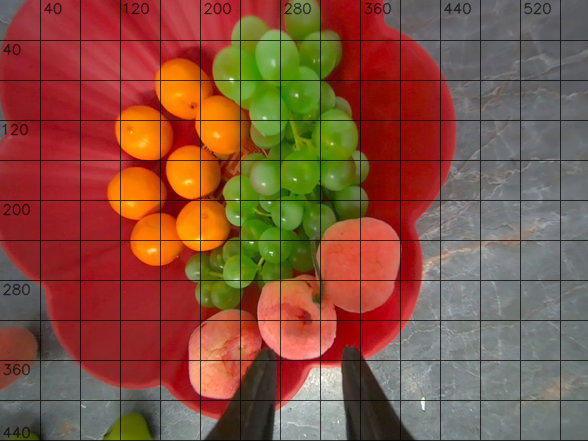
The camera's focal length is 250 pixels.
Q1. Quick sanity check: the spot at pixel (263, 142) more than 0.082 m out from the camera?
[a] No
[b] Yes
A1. [b]

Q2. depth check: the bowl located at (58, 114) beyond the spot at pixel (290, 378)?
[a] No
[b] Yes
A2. [b]

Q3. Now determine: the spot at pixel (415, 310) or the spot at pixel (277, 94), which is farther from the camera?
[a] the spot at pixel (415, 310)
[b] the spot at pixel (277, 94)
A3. [a]

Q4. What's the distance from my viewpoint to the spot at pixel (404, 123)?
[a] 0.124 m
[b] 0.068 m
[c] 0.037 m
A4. [a]

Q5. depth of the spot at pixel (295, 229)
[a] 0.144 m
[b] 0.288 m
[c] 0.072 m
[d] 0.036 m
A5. [a]

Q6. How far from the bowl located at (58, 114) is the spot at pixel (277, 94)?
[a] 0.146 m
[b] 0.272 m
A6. [a]

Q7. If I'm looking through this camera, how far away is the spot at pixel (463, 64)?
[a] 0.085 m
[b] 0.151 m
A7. [b]

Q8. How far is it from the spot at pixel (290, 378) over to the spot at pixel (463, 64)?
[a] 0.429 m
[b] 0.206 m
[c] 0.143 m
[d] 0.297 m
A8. [b]

